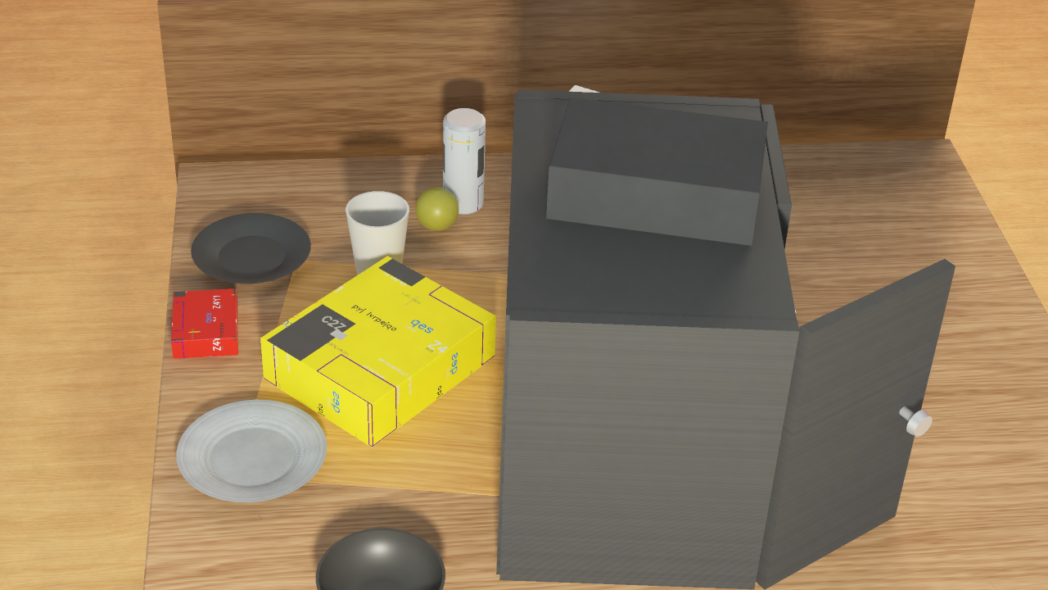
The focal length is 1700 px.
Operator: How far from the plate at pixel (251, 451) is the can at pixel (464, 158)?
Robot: Looks like 0.51 m.
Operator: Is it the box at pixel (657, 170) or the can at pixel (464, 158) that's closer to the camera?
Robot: The box, I think.
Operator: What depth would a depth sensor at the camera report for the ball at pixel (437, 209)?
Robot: About 2.14 m.
